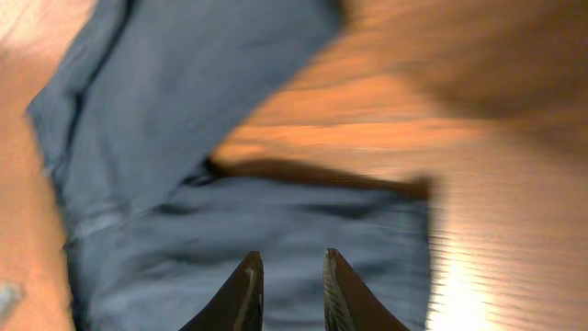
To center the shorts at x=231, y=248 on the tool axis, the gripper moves 2.0 inches left and 3.9 inches down.
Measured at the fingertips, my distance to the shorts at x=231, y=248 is 6.7 inches.
